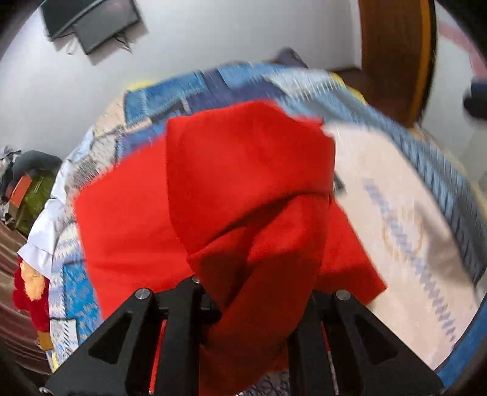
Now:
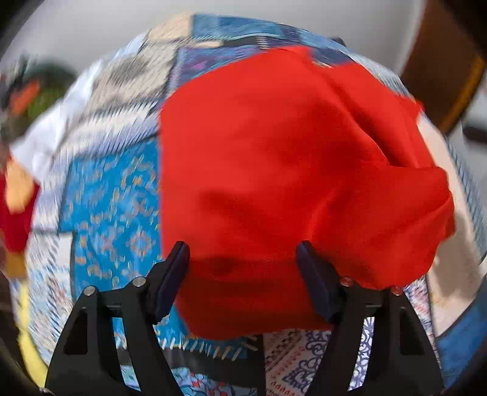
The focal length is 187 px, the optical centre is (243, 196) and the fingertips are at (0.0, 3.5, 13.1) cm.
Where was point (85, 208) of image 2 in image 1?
[79, 301]
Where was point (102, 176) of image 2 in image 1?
[84, 275]
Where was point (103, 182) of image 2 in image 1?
[86, 280]
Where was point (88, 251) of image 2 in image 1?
[87, 330]
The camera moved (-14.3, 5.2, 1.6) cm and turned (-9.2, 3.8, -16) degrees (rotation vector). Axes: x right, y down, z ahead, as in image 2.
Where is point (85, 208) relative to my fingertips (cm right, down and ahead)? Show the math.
In image 1: (79, 301)
Lens distortion: too large to triangulate
Depth by eye ≈ 18.2 cm
Right of the camera ≈ -21.0 cm
Down from the camera ≈ 1.6 cm
From the fingertips = (right, down, depth) - fingertips = (-21.0, 1.6, 18.2) - (0.0, 3.5, 13.1) = (-21.0, -1.9, 5.1) cm
Would closing now pinch that exact spot? no
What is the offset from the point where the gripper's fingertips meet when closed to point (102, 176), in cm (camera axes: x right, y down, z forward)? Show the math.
In image 1: (84, 275)
Lens distortion: too large to triangulate
Depth by eye ≈ 20.8 cm
Right of the camera ≈ -20.0 cm
Down from the camera ≈ -2.9 cm
From the fingertips = (right, down, depth) - fingertips = (-20.0, -2.9, 20.8) - (0.0, 3.5, 13.1) = (-20.0, -6.4, 7.7) cm
Would closing now pinch that exact spot? no
